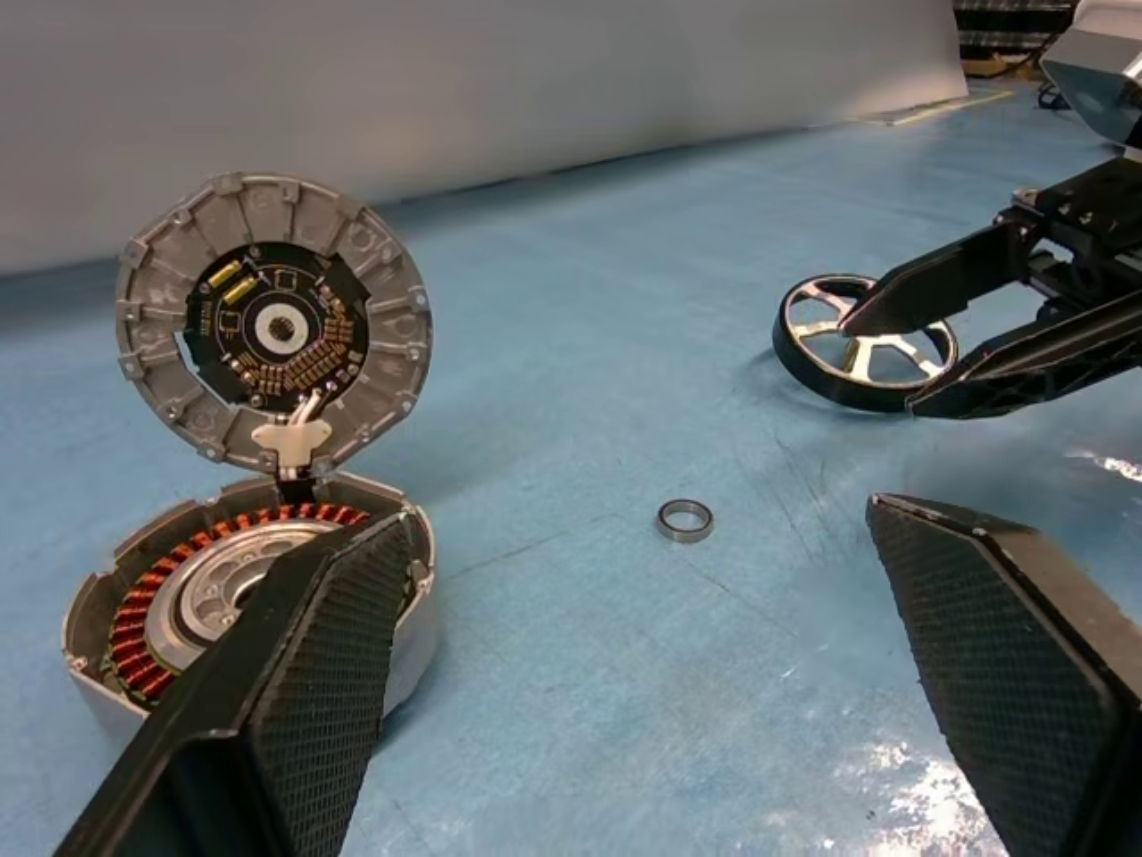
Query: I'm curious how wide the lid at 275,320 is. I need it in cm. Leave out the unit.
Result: 8.3
